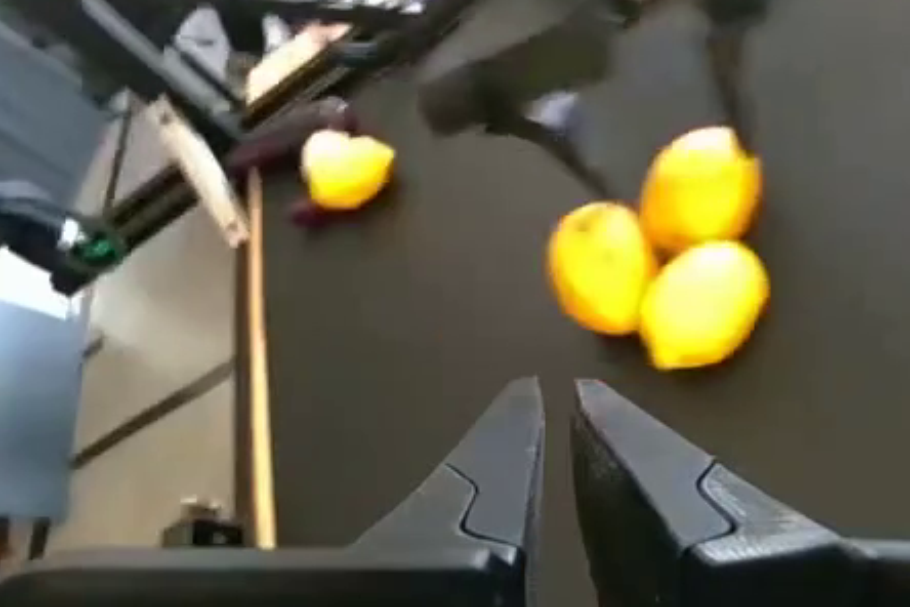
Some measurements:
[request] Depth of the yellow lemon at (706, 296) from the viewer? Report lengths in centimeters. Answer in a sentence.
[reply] In camera coordinates, the yellow lemon at (706, 296) has a depth of 31.5 centimeters.
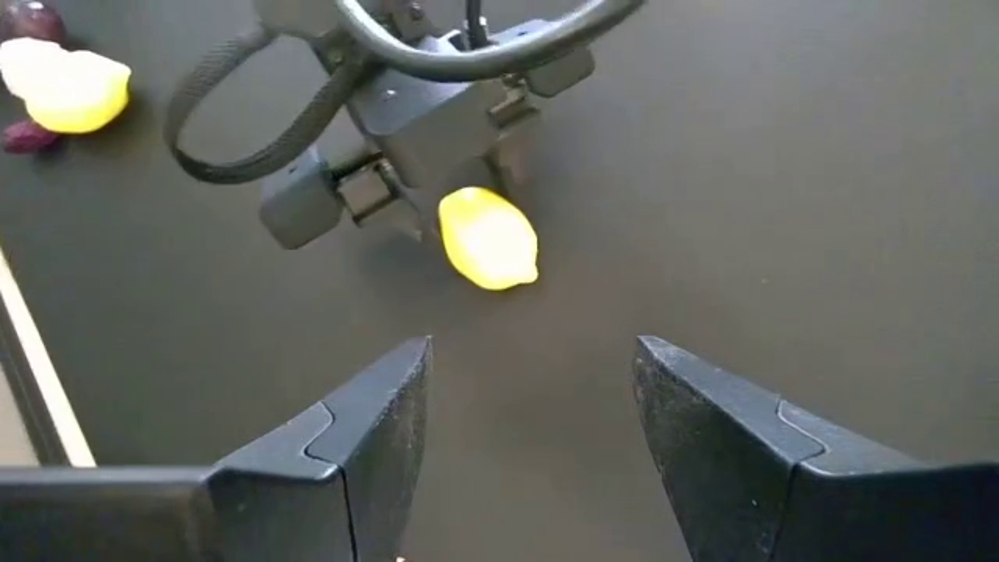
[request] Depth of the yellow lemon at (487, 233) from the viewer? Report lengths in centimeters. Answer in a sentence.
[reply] In camera coordinates, the yellow lemon at (487, 233) has a depth of 29.5 centimeters.
